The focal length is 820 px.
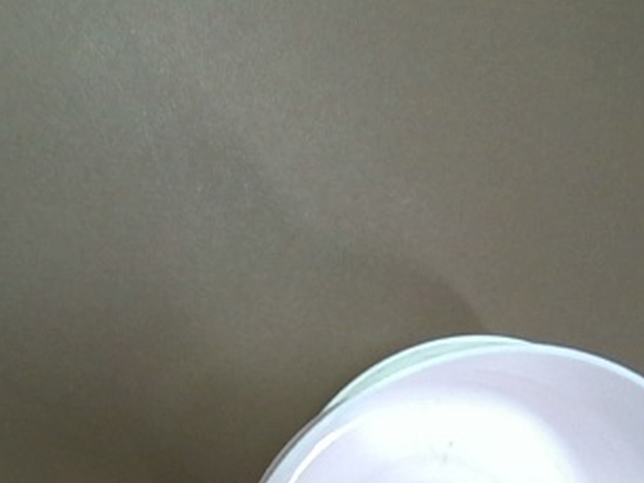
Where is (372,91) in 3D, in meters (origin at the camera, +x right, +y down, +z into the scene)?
(0.016, -0.047, 0.272)

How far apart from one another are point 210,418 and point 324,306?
5.3cm

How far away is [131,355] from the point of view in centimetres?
26.0

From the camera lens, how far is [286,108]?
268mm

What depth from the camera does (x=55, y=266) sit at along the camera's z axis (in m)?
0.256

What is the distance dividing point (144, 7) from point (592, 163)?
15.4cm

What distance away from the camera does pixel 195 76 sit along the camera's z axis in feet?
0.863

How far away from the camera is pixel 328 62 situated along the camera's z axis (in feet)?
0.885

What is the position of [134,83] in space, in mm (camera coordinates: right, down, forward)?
(-59, -49, 260)

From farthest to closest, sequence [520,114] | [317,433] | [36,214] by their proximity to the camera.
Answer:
[520,114] → [36,214] → [317,433]

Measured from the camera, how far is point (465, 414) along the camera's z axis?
0.193 metres

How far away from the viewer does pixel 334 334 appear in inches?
10.63

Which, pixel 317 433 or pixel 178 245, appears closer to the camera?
pixel 317 433

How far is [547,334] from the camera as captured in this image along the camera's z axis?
28.1 cm

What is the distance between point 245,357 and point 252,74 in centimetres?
9.0

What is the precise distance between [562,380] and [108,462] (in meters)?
0.154

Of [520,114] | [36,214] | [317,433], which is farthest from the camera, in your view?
[520,114]

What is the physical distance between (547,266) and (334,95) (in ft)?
0.299

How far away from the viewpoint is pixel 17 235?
0.254m

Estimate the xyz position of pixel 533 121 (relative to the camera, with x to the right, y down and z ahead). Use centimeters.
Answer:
(6.9, -3.9, 28.0)

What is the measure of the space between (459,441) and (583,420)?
0.030m

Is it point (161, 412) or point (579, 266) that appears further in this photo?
point (579, 266)

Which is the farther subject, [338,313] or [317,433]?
[338,313]
